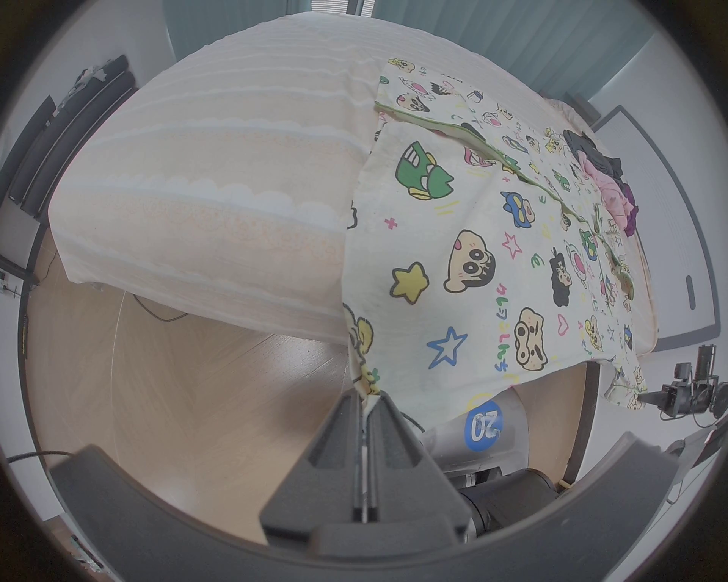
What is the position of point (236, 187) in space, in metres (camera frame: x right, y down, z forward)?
(-0.088, -0.072, 0.113)

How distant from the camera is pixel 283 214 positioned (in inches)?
4.59

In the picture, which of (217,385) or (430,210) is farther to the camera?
(217,385)

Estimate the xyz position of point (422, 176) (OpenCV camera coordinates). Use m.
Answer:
(0.044, -0.086, 0.131)

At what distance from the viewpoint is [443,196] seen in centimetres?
13.2

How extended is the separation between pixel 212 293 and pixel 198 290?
0.013 metres

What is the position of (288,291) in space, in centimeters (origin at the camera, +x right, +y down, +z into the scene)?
(-5.0, 0.0, 12.7)

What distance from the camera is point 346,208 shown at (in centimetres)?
12.4

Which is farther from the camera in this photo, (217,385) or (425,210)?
(217,385)

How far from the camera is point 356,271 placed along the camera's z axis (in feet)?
0.379

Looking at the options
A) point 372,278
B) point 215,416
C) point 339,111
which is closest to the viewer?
point 372,278

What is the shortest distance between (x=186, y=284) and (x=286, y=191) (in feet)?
0.346

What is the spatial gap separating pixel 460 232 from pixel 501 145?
19.0 centimetres

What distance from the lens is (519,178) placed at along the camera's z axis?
16.6 centimetres

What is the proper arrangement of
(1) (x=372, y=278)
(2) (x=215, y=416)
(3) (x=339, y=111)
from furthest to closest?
(2) (x=215, y=416), (3) (x=339, y=111), (1) (x=372, y=278)

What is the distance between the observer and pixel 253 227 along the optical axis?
0.113 metres

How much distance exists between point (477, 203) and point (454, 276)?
0.231ft

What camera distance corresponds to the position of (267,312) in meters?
0.132

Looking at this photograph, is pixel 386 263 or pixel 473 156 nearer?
pixel 386 263

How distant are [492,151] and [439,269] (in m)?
0.165

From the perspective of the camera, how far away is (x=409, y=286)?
0.119 meters

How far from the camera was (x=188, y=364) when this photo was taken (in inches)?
16.18

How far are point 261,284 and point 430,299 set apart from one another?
0.367ft
